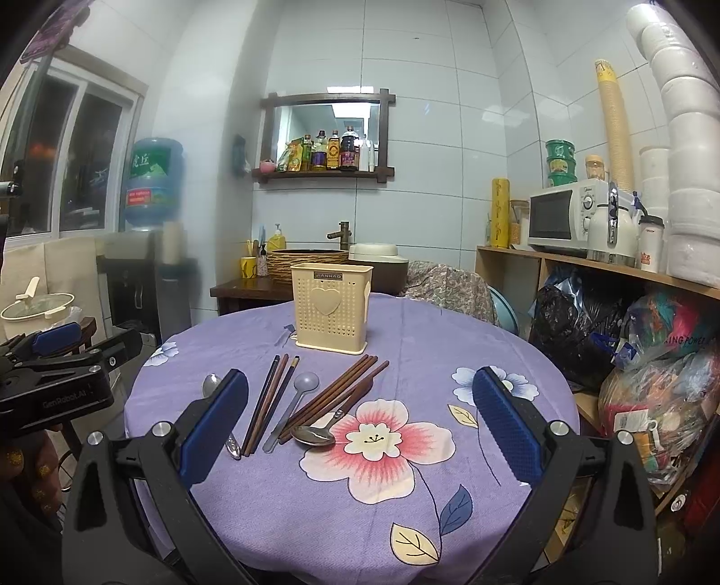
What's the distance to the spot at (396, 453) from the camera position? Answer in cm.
24.9
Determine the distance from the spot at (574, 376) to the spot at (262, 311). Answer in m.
0.935
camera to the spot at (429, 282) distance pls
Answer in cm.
104.8
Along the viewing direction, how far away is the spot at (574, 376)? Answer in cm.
61.2
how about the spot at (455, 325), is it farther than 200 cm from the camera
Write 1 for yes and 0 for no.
0
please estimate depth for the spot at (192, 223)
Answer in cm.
106.4
